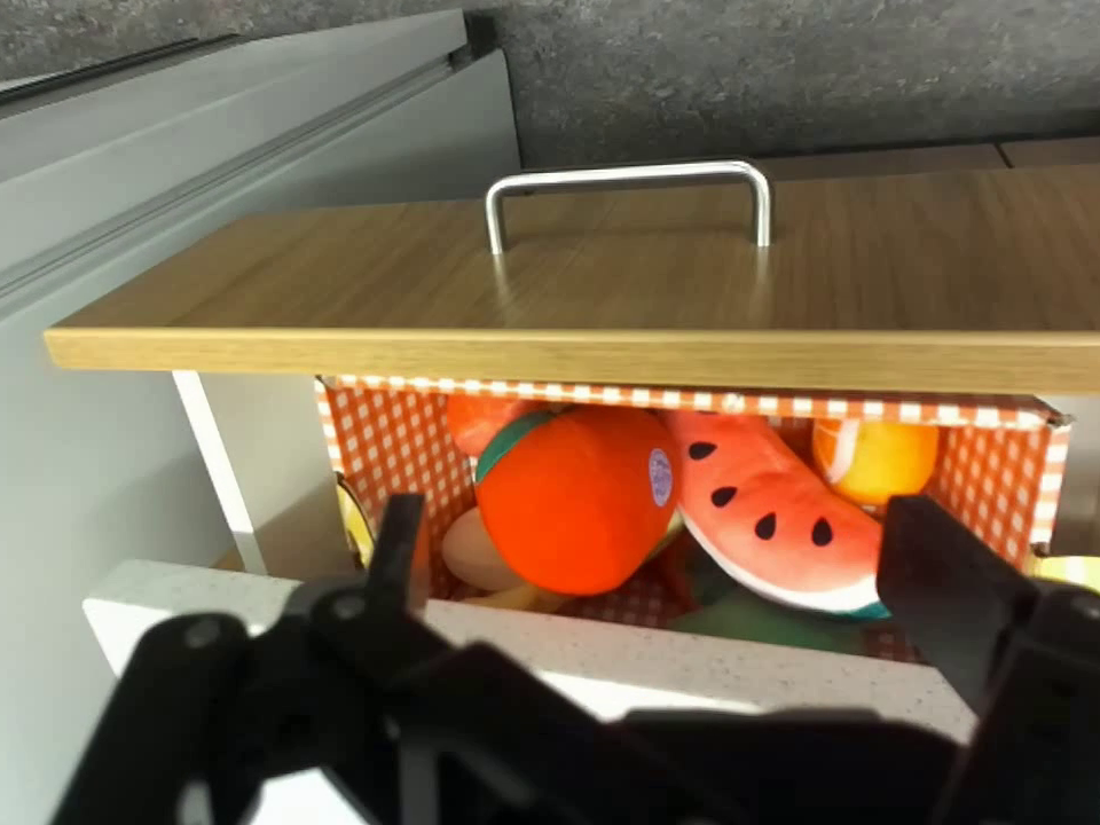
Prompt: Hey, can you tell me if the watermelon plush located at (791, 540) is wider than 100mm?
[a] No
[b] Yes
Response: [a]

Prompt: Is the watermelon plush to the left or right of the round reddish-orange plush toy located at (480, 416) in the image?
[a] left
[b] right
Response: [b]

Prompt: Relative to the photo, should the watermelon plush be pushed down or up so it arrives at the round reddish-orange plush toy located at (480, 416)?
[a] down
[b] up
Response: [b]

